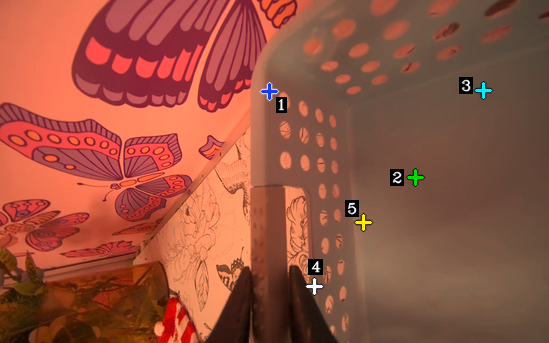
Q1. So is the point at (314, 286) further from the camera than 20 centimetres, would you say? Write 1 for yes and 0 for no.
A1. 0

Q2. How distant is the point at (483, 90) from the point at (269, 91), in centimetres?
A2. The distance of the point at (269, 91) from the point at (483, 90) is about 10.8 centimetres.

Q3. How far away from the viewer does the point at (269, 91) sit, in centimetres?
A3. The point at (269, 91) lies at roughly 9.3 centimetres from the camera.

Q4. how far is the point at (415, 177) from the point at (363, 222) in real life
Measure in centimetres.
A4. The actual distance between the point at (363, 222) and the point at (415, 177) is close to 4.1 centimetres.

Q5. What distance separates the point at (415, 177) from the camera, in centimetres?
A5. The point at (415, 177) has a depth from the camera of 11.4 centimetres.

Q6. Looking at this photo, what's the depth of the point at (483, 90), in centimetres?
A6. The point at (483, 90) lies at roughly 9.8 centimetres from the camera.

